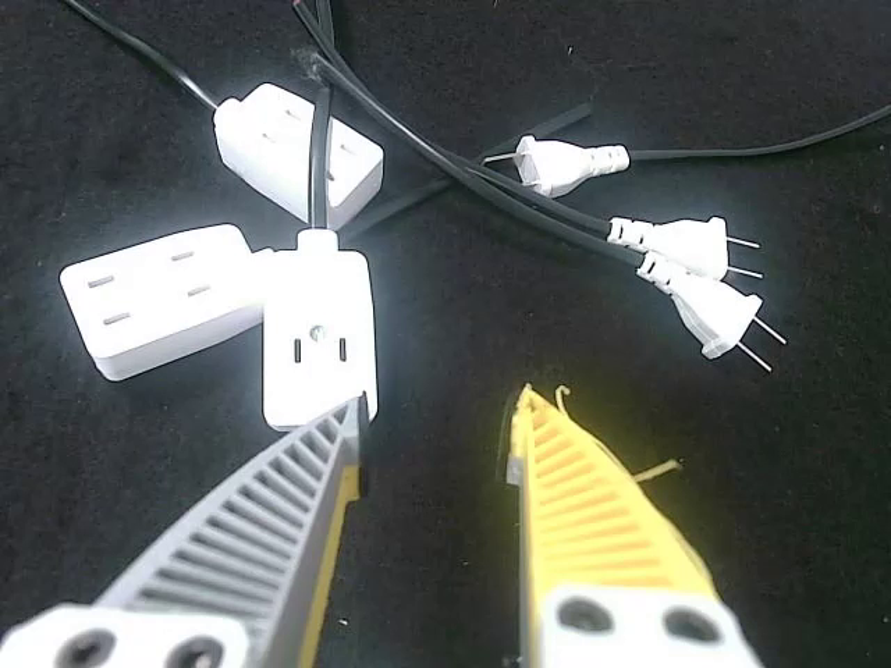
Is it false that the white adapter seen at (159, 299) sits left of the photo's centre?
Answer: No
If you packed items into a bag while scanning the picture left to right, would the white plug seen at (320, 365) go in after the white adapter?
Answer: Yes
